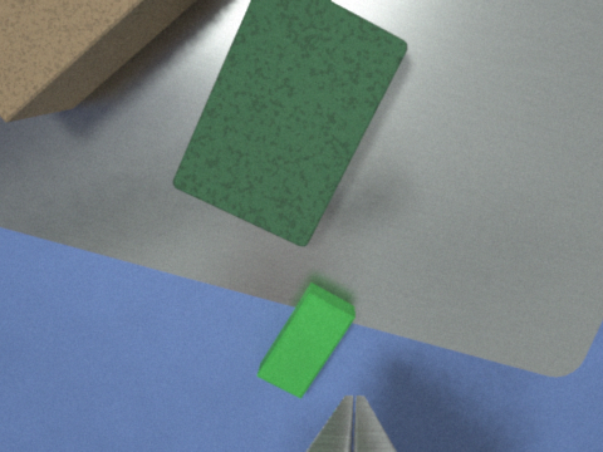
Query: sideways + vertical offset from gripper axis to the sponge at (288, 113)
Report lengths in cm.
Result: Left 2.8 centimetres and up 7.8 centimetres
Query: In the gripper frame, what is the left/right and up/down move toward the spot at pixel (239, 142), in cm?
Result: Left 4.8 centimetres and up 6.6 centimetres
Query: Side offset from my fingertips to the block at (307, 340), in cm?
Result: Left 2.5 centimetres
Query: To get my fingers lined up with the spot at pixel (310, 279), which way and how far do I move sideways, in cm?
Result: Left 2.4 centimetres
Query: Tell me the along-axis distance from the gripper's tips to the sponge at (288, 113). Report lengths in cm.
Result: Approx. 8.6 centimetres
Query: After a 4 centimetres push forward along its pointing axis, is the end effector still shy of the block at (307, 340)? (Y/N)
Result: Y
